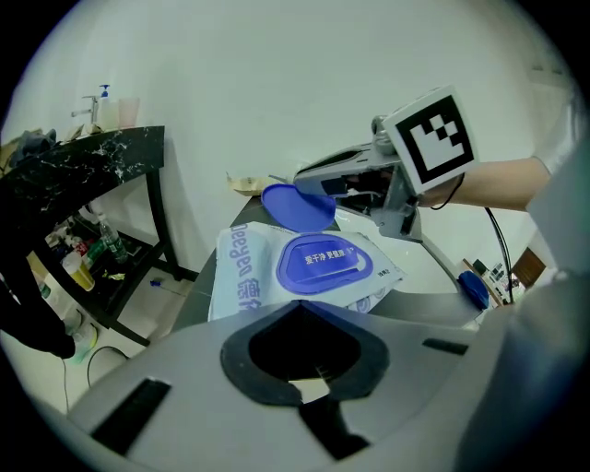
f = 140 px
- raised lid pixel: x=298, y=207
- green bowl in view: NO
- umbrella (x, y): can't see any umbrella
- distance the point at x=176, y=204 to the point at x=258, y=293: 630 millimetres
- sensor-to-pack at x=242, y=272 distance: 98 millimetres
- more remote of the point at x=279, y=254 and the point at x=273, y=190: the point at x=273, y=190
